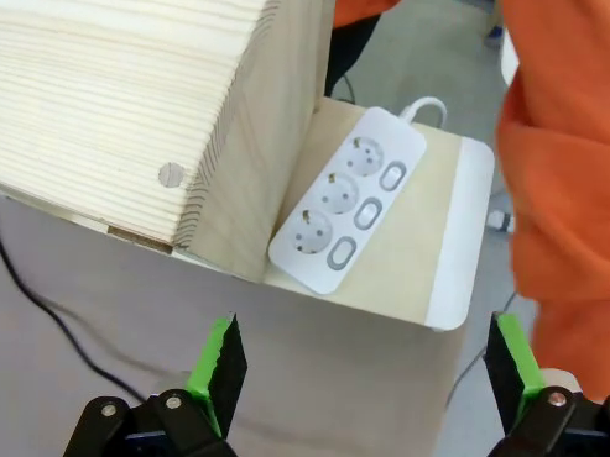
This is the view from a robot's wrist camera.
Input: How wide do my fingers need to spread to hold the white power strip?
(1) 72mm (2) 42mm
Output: (1)
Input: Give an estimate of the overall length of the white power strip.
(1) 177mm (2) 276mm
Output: (1)
